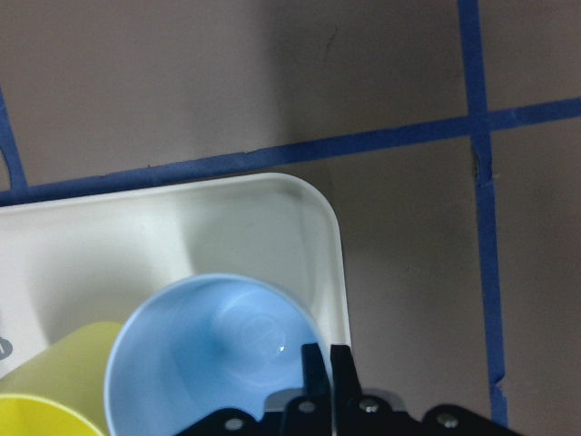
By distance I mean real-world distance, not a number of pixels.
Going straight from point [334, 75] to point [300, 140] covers 3.6 centimetres.
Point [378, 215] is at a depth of 22.4 centimetres.
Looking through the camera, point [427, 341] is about 24.0 centimetres away.
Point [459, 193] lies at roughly 22.2 centimetres from the camera.
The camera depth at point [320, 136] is 21.5 centimetres.
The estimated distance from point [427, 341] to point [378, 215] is 8.0 centimetres.
